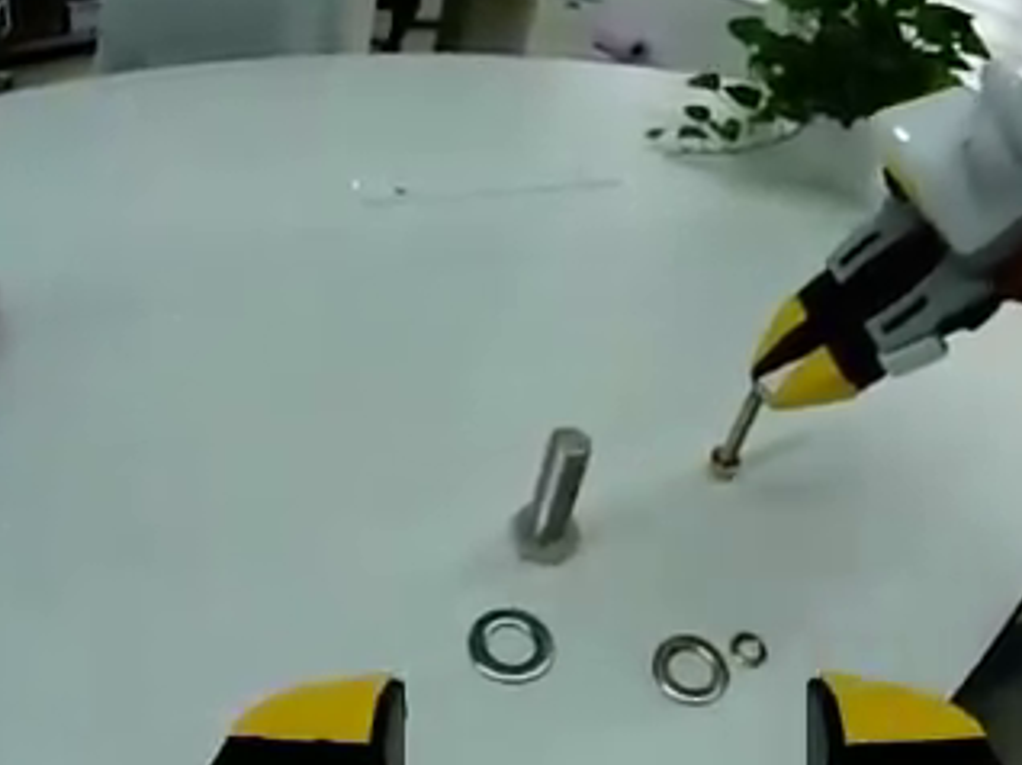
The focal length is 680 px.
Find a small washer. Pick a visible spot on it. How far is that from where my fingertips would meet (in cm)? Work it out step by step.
Where the fingertips would meet: at (607, 708), depth ≈ 11.6 cm
Small washer: at (493, 621), depth ≈ 28.6 cm
Forward = object depth − fingertip depth = 28.6 − 11.6 = 17.0 cm
Right of the fingertips ≈ -4.6 cm
Down from the fingertips ≈ 4.4 cm
Straight-line distance = √(forward² + right² + down²) = √(17.0² + (-4.6)² + 4.4²) = 18.2 cm
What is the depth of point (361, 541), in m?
0.303
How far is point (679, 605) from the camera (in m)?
0.318
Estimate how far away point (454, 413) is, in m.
0.388
